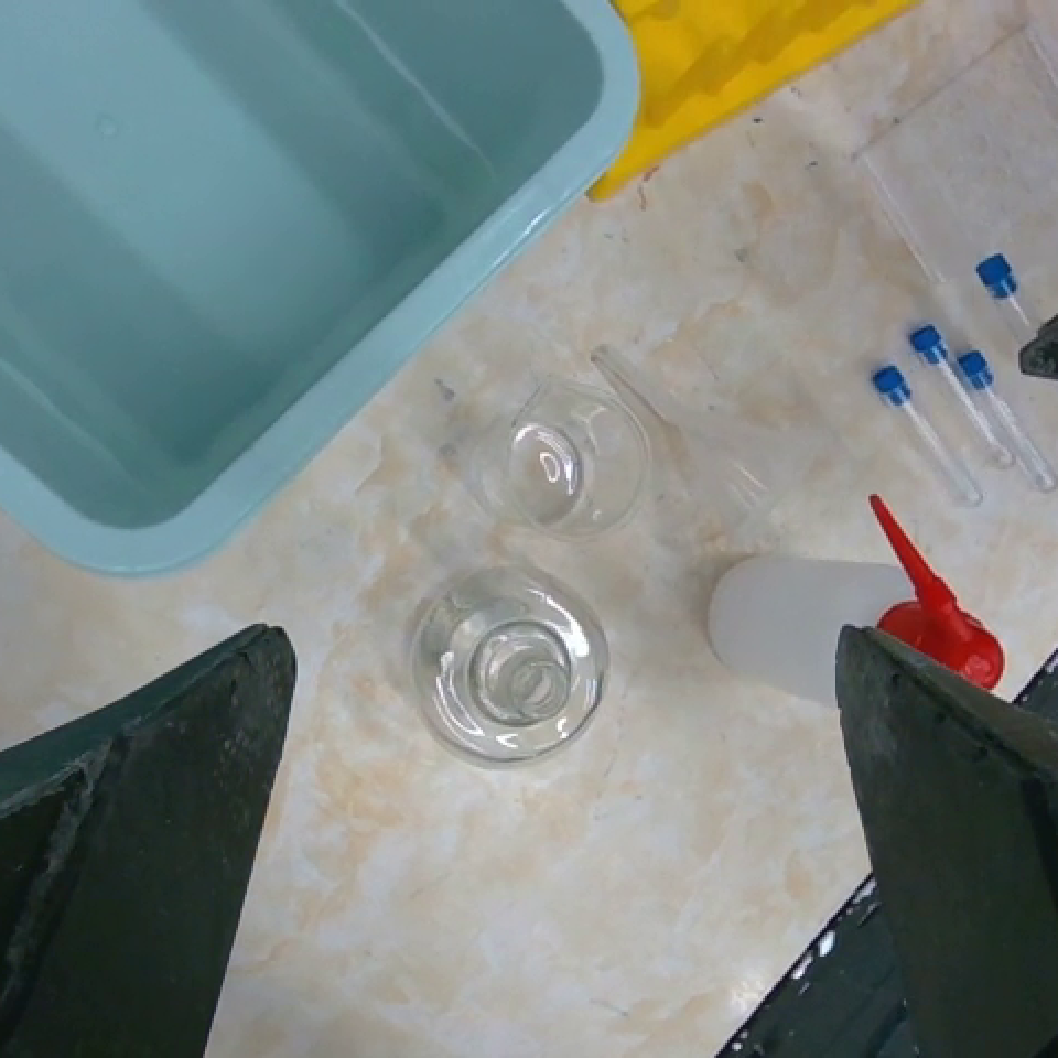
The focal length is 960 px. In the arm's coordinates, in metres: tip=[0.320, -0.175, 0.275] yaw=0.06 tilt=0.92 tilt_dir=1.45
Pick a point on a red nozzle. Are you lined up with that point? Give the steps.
Red nozzle: at (924, 616)
Going straight down, the gripper lands at: (420, 594)
Offset right in the image ~ 0.156 m
Offset up in the image ~ -0.003 m
Image right, in the arm's axes = (cos(yaw), sin(yaw)) = (cos(0.06), sin(0.06)) = (0.998, 0.060)
Image up, in the arm's axes = (-sin(yaw), cos(yaw)) = (-0.060, 0.998)
Move = offset right * image right + offset up * image up = 0.156 * (0.998, 0.060) + (-0.003) * (-0.060, 0.998) = (0.156, 0.006) m
Target = tip + move = (0.320, -0.175) + (0.156, 0.006) = (0.476, -0.169) m
Distance to move = sqrt(0.156**2 + 0.006**2) = 0.156 m
Lined up (within 0.02 m)? 0.156 >= 0.02, so no
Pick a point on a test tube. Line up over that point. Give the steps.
Test tube: at (891, 384)
Going straight down, the gripper lands at: (420, 594)
Offset right in the image ~ 0.226 m
Offset up in the image ~ 0.101 m
Image right, in the arm's axes = (cos(yaw), sin(yaw)) = (cos(0.06), sin(0.06)) = (0.998, 0.060)
Image up, in the arm's axes = (-sin(yaw), cos(yaw)) = (-0.060, 0.998)
Move = offset right * image right + offset up * image up = 0.226 * (0.998, 0.060) + 0.101 * (-0.060, 0.998) = (0.219, 0.114) m
Target = tip + move = (0.320, -0.175) + (0.219, 0.114) = (0.539, -0.061) m
Distance to move = sqrt(0.219**2 + 0.114**2) = 0.247 m
Lined up before the move (within 0.02 m)? 0.247 >= 0.02, so no
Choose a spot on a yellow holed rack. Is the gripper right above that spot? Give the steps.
Yellow holed rack: at (721, 49)
Going straight down, the gripper lands at: (420, 594)
Offset right in the image ~ 0.130 m
Offset up in the image ~ 0.242 m
Image right, in the arm's axes = (cos(yaw), sin(yaw)) = (cos(0.06), sin(0.06)) = (0.998, 0.060)
Image up, in the arm's axes = (-sin(yaw), cos(yaw)) = (-0.060, 0.998)
Move = offset right * image right + offset up * image up = 0.130 * (0.998, 0.060) + 0.242 * (-0.060, 0.998) = (0.115, 0.249) m
Target = tip + move = (0.320, -0.175) + (0.115, 0.249) = (0.435, 0.074) m
Distance to move = sqrt(0.115**2 + 0.249**2) = 0.274 m
Lined up (within 0.02 m)? 0.274 >= 0.02, so no
